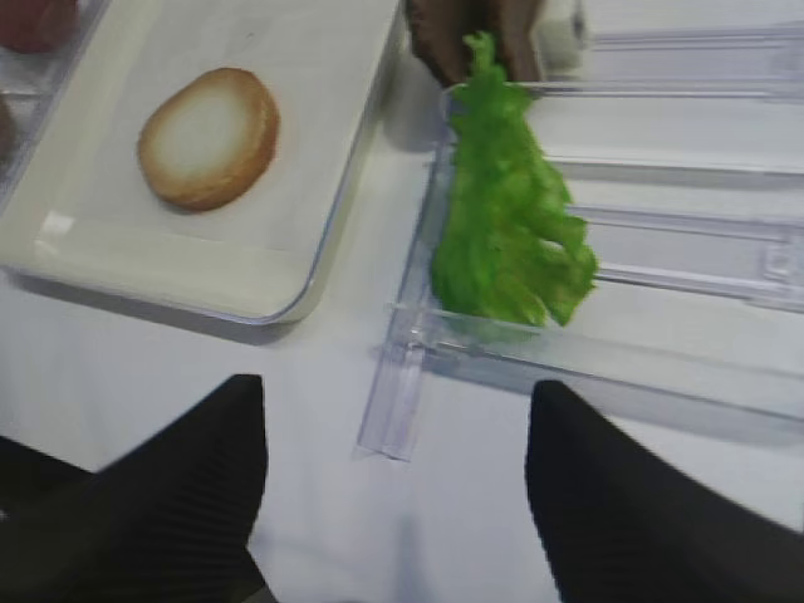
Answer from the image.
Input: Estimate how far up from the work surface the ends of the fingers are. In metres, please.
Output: 0.158 m
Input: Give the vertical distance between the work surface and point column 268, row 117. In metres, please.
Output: 0.017 m
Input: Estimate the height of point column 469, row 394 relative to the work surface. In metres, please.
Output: 0.000 m
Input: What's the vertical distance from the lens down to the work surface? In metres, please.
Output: 0.273 m
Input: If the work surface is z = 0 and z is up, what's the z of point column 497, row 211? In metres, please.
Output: 0.069 m
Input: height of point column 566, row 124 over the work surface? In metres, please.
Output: 0.000 m
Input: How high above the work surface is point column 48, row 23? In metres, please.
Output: 0.027 m
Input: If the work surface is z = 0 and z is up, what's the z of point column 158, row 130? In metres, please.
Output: 0.020 m
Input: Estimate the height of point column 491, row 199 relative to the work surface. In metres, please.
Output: 0.074 m
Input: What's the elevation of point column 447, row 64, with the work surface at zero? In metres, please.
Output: 0.057 m
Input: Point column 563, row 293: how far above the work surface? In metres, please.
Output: 0.040 m
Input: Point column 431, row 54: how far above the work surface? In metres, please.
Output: 0.067 m
